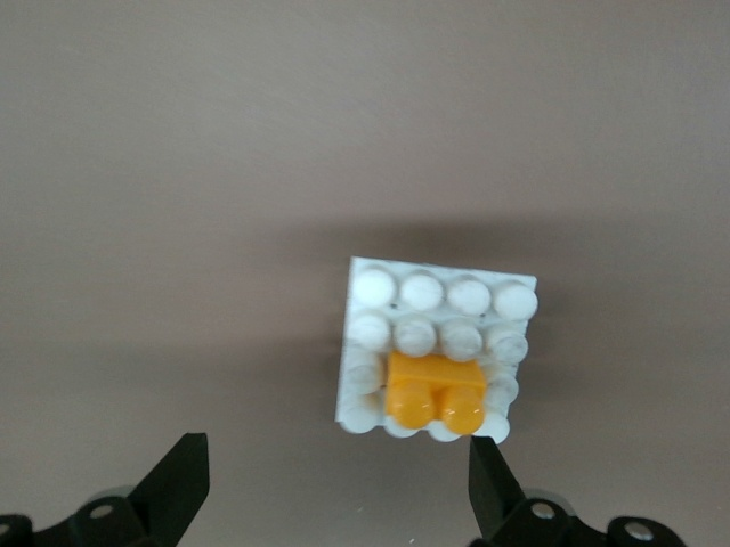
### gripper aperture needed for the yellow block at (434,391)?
6.2 cm

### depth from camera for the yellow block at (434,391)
28.6 cm

